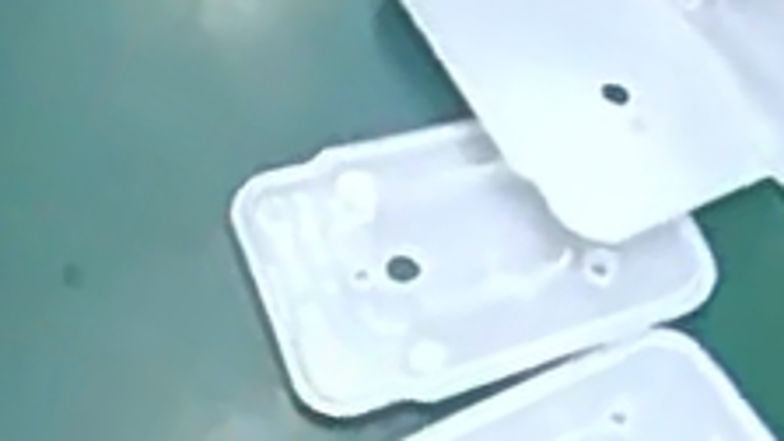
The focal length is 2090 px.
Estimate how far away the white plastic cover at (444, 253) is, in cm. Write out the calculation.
Endpoints: (282, 366), (695, 222)
Actual size ≈ 6.8 cm
Size in pixels = √((695 - 282)² + (366 - 222)²) = 437 px
Depth = focal length × actual size / size in pixels = 2090 × 6.8 / 437 = 32.5 cm
